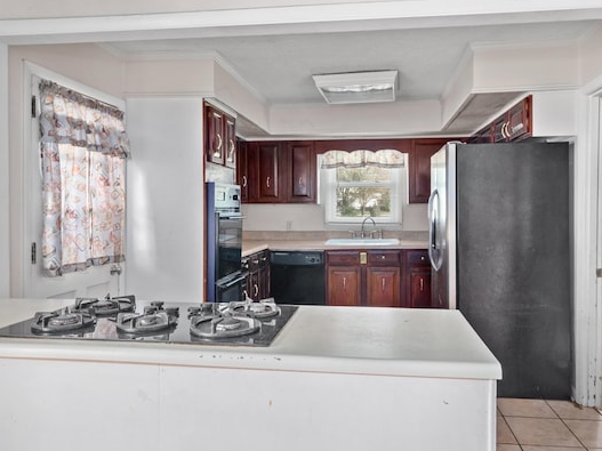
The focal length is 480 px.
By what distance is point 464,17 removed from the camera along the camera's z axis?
71.3 inches

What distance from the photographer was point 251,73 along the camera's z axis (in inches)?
154

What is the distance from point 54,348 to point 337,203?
449 cm

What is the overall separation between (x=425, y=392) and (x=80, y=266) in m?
2.27

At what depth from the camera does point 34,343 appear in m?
1.41

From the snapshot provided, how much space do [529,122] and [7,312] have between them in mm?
3076

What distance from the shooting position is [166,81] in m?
3.39

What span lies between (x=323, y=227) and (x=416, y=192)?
1.15 metres

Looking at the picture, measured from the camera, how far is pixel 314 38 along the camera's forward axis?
121 inches

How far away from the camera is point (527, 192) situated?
3169 millimetres

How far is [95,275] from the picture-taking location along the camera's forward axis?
3.06m

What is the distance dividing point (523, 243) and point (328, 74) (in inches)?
77.3

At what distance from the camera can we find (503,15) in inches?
70.2

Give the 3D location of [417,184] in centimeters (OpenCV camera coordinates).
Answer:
(126, -45, 520)

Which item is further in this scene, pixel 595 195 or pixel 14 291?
pixel 595 195

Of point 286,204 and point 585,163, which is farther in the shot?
point 286,204

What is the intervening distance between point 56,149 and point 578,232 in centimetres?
318

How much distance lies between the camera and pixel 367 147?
5367 mm

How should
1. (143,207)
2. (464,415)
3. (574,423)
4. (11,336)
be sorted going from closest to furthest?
(464,415) → (11,336) → (574,423) → (143,207)

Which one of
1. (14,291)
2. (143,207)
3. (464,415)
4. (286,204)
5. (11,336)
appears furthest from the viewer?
(286,204)

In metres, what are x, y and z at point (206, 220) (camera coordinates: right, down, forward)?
(-0.67, -0.03, 3.41)

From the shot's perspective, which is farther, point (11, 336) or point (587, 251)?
point (587, 251)

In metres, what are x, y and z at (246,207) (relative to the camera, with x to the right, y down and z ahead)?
(-0.65, -0.22, 5.74)
